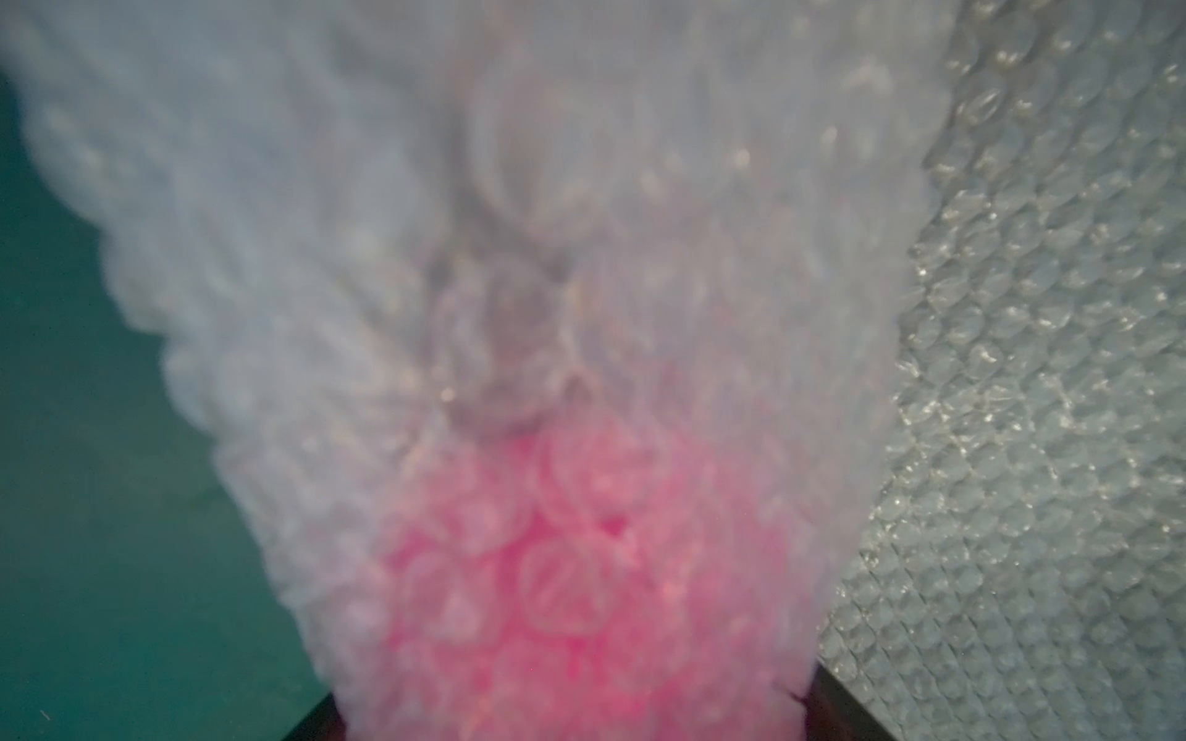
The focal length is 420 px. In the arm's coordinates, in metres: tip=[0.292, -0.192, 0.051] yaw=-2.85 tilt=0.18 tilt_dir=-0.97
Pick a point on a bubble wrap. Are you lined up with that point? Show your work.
Bubble wrap: at (1007, 626)
Going straight down, the gripper lands at: (595, 515)
Offset right in the image ≈ 0.128 m
Offset up in the image ≈ -0.031 m
Image right, in the arm's axes = (cos(yaw), sin(yaw)) = (cos(-2.85), sin(-2.85)) = (-0.958, -0.287)
Image up, in the arm's axes = (-sin(yaw), cos(yaw)) = (0.287, -0.958)
Move = offset right · image right + offset up · image up = 0.128 · (-0.958, -0.287) + (-0.031) · (0.287, -0.958) = (-0.132, -0.007) m
Goal = tip + move = (0.292, -0.192) + (-0.132, -0.007) = (0.160, -0.199) m
Distance to move = √((-0.132)² + (-0.007)²) = 0.132 m
Lined up (within 0.02 m)? 0.132 ≥ 0.02, so no
